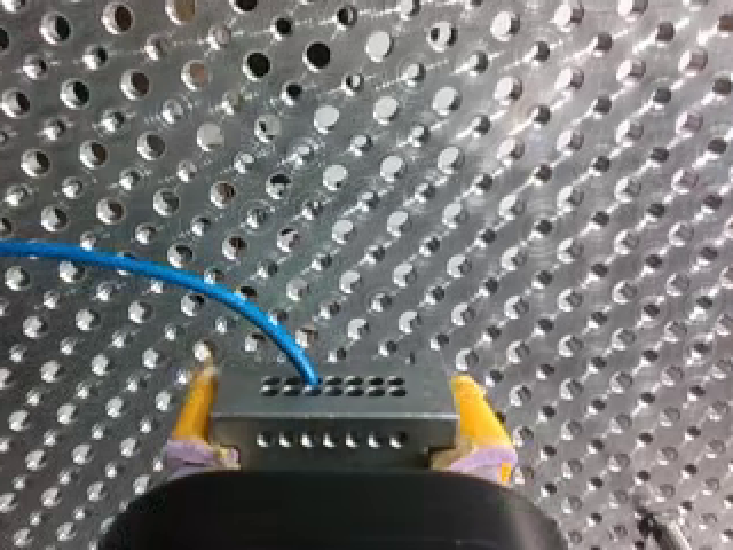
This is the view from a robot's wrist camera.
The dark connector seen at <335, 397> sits 12 centimeters from the camera.
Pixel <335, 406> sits 11 centimeters from the camera.
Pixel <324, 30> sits 22 centimeters from the camera.
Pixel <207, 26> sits 22 centimeters from the camera.
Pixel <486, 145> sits 24 centimeters from the camera.
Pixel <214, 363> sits 27 centimeters from the camera.
